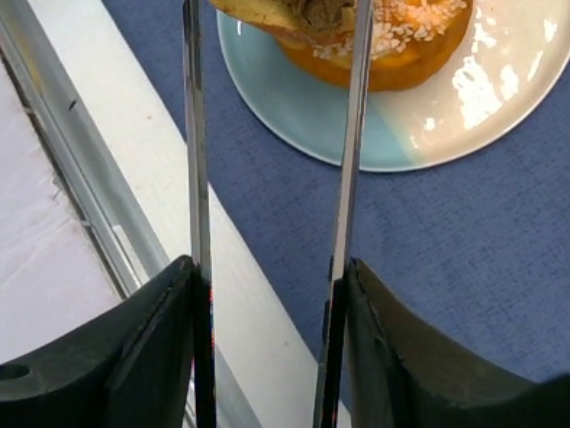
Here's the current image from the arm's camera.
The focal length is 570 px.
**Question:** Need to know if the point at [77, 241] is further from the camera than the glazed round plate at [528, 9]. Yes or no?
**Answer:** yes

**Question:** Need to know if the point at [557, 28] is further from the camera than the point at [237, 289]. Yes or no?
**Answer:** no

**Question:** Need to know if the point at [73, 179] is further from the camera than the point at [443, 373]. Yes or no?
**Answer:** yes

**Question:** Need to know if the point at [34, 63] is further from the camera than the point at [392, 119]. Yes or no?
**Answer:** yes

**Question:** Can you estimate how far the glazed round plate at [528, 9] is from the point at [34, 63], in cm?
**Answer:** about 32.7 centimetres

